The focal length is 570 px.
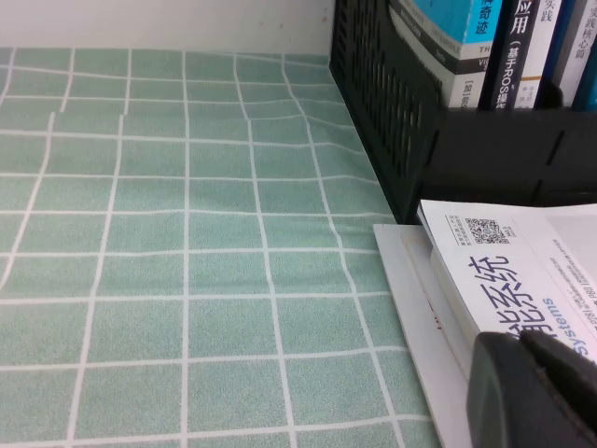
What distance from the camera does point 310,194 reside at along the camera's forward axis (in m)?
0.436

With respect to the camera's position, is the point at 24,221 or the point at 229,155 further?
the point at 229,155

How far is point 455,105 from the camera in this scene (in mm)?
351

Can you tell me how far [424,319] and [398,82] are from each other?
0.181 meters

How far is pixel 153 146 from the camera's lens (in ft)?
1.514

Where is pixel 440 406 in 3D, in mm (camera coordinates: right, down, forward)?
(71, 90, 289)

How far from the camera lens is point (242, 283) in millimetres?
352

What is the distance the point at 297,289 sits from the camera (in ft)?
1.156

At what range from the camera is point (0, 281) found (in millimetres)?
333

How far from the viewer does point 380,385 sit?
0.303m

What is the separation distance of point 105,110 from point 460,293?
0.353 meters

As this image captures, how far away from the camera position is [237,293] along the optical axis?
1.132ft

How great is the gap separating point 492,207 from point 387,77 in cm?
13.2

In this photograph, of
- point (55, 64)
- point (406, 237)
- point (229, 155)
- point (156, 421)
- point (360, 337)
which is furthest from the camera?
point (55, 64)

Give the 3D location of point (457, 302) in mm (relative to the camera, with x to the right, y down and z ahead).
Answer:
(93, 44, 336)

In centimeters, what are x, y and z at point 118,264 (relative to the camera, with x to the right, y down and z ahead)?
(-11.3, 2.2, 35.4)

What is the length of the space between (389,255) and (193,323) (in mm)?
136

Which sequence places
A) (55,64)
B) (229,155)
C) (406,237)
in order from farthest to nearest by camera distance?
1. (55,64)
2. (229,155)
3. (406,237)

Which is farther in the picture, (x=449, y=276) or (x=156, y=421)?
(x=449, y=276)

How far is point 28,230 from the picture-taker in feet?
1.218

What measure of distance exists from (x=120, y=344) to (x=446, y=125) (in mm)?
231

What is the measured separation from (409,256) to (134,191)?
0.202m

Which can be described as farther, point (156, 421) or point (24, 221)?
point (24, 221)
